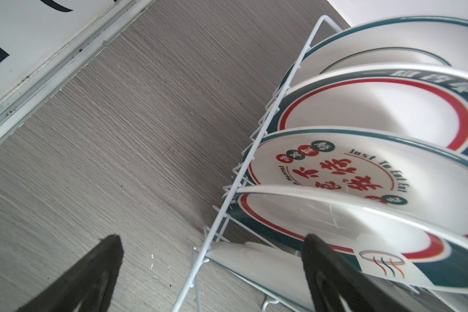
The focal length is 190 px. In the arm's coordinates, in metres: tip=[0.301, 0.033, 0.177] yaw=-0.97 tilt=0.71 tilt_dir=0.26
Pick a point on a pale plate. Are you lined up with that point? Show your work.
Pale plate: pixel (410, 100)
Going straight down, the gripper lands at: (173, 205)
Gap right in the picture ≈ 0.156 m
Gap up in the picture ≈ 0.086 m
Picture right, in the arm's axes = (cos(yaw), sin(yaw)) = (cos(-0.97), sin(-0.97)) = (0.565, -0.825)
Picture up, in the arm's axes = (-sin(yaw), cos(yaw)) = (0.825, 0.565)
Move = gap right × picture right + gap up × picture up = 0.156 × (0.565, -0.825) + 0.086 × (0.825, 0.565) = (0.159, -0.080) m
New position = tip + move = (0.301, 0.033) + (0.159, -0.080) = (0.460, -0.047) m
Length of the move = √(0.159² + (-0.080)²) = 0.178 m
Lined up (within 0.02 m)? 0.178 ≥ 0.02, so no
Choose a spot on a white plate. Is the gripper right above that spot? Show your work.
White plate: pixel (412, 176)
Going straight down, the gripper lands at: (173, 205)
Gap right in the picture ≈ 0.149 m
Gap up in the picture ≈ 0.033 m
Picture right, in the arm's axes = (cos(yaw), sin(yaw)) = (cos(-0.97), sin(-0.97)) = (0.565, -0.825)
Picture up, in the arm's axes = (-sin(yaw), cos(yaw)) = (0.825, 0.565)
Move = gap right × picture right + gap up × picture up = 0.149 × (0.565, -0.825) + 0.033 × (0.825, 0.565) = (0.111, -0.104) m
New position = tip + move = (0.301, 0.033) + (0.111, -0.104) = (0.412, -0.071) m
Length of the move = √(0.111² + (-0.104)²) = 0.152 m
Lined up (within 0.02 m)? 0.152 ≥ 0.02, so no
